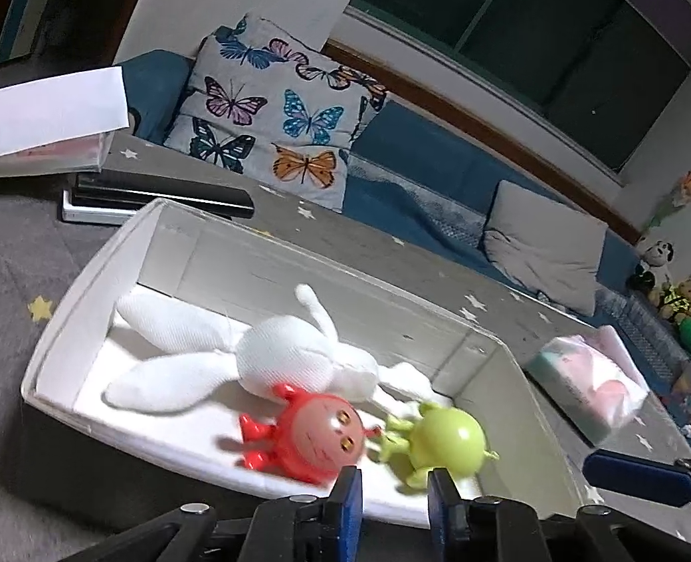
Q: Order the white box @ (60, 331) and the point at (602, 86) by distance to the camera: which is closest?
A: the white box @ (60, 331)
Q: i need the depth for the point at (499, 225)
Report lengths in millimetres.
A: 2025 millimetres
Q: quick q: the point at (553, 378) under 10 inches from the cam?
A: no
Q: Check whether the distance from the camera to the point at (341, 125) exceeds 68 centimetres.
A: yes
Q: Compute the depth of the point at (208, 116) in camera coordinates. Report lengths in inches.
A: 58.3 inches
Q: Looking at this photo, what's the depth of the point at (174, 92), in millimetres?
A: 1405 millimetres
